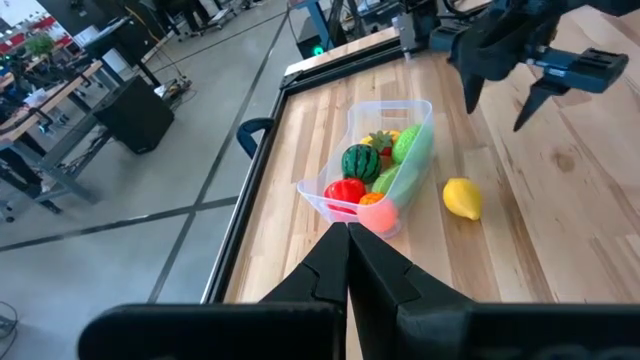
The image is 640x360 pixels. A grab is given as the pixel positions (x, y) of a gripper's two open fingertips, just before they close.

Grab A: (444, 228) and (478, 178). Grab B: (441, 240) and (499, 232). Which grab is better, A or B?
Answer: A

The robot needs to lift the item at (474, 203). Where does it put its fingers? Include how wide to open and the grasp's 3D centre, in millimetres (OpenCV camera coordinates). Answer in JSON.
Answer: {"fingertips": [[437, 207], [491, 199]], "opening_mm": 63, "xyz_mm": [174, 26, 399]}

